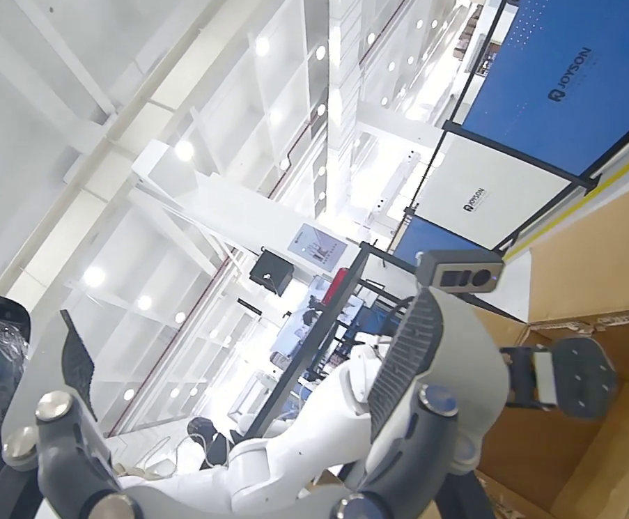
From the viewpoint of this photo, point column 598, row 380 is 25.5 cm away.
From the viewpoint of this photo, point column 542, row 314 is 52.5 cm away.
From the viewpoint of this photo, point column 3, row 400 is 36.7 cm away.
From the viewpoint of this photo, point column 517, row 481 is 50.7 cm away.
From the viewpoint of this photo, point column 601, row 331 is 42.5 cm away.
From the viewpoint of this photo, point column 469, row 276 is 35.7 cm away.
